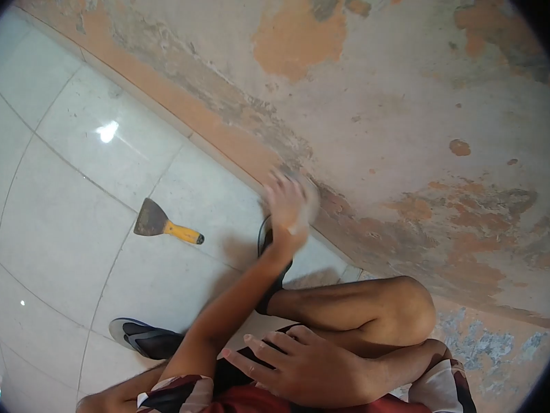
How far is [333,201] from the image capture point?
1.224 feet

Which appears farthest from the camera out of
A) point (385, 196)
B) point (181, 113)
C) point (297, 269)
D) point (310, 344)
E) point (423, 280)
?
point (297, 269)

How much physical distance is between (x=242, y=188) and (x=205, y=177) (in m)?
0.108

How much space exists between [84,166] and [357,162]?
559mm

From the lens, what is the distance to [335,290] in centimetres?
42.4

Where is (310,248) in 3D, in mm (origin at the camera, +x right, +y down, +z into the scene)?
(125, 148, 733)

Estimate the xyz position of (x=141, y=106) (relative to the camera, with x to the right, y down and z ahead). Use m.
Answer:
(-0.320, -0.245, 0.397)

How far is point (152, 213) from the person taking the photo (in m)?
0.454

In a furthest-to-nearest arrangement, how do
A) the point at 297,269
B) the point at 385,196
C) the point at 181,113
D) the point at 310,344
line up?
the point at 297,269, the point at 181,113, the point at 385,196, the point at 310,344

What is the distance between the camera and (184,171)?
19.25 inches

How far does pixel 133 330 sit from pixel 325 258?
70.2 centimetres

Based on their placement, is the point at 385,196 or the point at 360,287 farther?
the point at 360,287

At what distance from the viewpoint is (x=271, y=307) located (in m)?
0.535

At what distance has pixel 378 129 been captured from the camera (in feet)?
0.549

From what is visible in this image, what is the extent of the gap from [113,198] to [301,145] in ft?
1.449

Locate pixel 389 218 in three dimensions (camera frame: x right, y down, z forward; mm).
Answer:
(184, 18, 303)

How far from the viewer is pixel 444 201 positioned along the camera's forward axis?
0.607ft

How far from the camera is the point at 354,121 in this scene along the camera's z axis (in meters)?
0.177

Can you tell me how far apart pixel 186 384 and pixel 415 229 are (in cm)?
41.6

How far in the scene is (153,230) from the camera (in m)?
0.454

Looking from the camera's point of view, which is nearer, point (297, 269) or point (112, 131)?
point (112, 131)

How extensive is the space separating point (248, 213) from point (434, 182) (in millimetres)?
490

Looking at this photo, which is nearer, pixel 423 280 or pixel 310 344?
pixel 310 344
